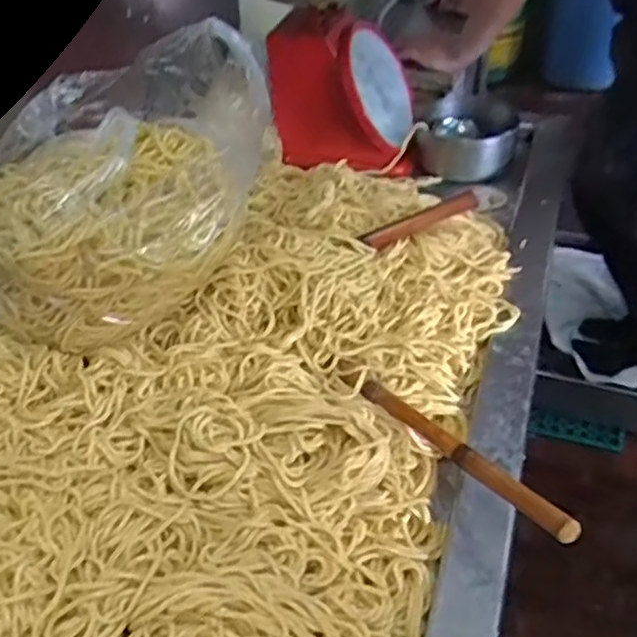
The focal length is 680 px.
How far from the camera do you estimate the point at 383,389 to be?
2.337ft

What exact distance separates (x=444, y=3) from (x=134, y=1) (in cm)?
105.5

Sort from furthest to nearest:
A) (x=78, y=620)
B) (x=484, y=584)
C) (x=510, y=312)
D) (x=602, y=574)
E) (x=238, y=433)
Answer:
(x=602, y=574) → (x=510, y=312) → (x=238, y=433) → (x=484, y=584) → (x=78, y=620)

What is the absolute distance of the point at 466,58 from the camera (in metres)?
1.431

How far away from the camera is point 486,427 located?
27.45 inches

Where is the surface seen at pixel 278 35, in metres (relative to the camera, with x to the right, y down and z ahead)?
(-0.065, -0.449, 1.101)

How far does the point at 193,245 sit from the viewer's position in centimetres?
69.3

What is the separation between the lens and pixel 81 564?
0.535 m

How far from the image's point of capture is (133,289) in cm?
68.7

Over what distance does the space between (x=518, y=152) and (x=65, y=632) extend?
39.69 inches

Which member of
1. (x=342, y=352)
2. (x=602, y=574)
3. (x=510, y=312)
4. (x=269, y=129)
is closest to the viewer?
(x=342, y=352)

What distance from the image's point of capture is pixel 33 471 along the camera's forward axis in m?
0.588

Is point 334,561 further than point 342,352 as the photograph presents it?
No

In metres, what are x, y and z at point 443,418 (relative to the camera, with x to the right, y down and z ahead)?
(0.130, 0.104, 0.714)

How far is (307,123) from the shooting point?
3.819ft

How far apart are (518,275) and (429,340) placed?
0.199 meters

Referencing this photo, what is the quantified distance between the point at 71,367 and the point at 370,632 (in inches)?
15.94

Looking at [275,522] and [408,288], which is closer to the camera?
[275,522]

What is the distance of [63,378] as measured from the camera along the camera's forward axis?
0.683 metres

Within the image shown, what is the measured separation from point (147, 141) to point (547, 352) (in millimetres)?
1278

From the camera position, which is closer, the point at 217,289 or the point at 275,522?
the point at 275,522

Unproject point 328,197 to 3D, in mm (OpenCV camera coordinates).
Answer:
(13, -163, 933)

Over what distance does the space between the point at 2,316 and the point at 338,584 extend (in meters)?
0.445
